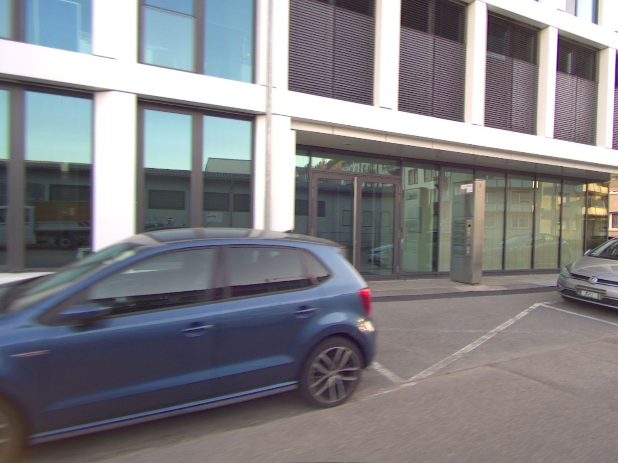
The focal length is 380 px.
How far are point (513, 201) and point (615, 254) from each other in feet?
130

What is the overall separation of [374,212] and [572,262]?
19.7 m

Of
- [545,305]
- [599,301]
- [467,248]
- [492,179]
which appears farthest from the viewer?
[492,179]

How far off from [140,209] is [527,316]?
23.2ft

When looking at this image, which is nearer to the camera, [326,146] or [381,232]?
[326,146]

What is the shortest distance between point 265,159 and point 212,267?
14.8ft

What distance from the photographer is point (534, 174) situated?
12.3m

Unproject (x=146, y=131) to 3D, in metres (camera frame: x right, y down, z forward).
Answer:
(-2.83, -1.69, 6.84)

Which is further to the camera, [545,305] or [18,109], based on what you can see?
[545,305]

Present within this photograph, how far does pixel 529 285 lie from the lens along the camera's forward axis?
30.3 ft

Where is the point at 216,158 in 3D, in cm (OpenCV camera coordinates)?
(-1894, -1441, 7920)

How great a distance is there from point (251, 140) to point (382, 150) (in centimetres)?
376

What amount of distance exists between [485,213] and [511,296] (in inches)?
1666

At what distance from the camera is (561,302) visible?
7641mm

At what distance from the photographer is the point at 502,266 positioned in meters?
11.7

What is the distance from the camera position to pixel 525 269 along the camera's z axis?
39.9 ft

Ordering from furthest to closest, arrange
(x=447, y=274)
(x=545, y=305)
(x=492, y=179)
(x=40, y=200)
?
1. (x=492, y=179)
2. (x=40, y=200)
3. (x=447, y=274)
4. (x=545, y=305)

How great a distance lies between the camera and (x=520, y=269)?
1201cm

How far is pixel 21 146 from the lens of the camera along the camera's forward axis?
634 centimetres

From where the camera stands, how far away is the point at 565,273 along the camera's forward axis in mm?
7630

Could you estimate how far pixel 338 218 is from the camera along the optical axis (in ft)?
86.3

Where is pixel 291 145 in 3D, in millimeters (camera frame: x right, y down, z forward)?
(-344, -1661, 7700)

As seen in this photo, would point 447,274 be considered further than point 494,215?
No
